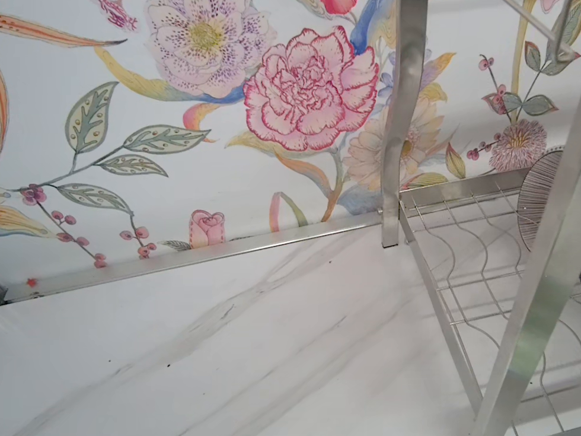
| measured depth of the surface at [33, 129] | 480 mm |
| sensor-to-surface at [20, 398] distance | 454 mm |
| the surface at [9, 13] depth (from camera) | 416 mm |
